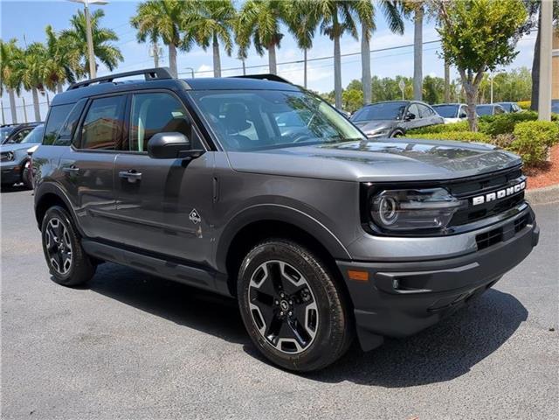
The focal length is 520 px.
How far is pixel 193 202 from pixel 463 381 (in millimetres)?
2101

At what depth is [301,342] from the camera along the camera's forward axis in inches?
128

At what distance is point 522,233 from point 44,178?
14.9ft

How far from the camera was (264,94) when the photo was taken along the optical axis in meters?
4.35

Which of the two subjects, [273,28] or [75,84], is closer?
[75,84]

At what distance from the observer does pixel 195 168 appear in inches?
146

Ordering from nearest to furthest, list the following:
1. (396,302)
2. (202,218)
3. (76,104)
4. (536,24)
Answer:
(396,302) < (202,218) < (76,104) < (536,24)

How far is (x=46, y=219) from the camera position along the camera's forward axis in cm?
554

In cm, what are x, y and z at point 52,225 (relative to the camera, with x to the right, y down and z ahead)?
(-236, 16, 545)

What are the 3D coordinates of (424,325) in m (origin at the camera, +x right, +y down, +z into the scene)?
(0.81, 0.65, 2.94)

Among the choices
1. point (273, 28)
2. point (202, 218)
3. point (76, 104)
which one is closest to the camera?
point (202, 218)

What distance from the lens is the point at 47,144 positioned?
5570 mm

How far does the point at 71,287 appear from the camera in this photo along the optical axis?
5.47 meters

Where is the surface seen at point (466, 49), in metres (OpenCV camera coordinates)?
(4.06, -3.47, 11.35)

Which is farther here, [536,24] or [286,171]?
[536,24]

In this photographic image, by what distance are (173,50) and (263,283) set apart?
36776 mm

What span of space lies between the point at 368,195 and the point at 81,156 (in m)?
3.18

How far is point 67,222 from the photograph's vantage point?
17.1ft

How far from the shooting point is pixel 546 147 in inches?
369

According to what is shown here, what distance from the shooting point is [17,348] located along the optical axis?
157 inches

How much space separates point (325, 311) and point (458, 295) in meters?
0.74

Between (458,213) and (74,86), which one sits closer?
(458,213)

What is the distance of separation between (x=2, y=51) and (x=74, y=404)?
167 feet
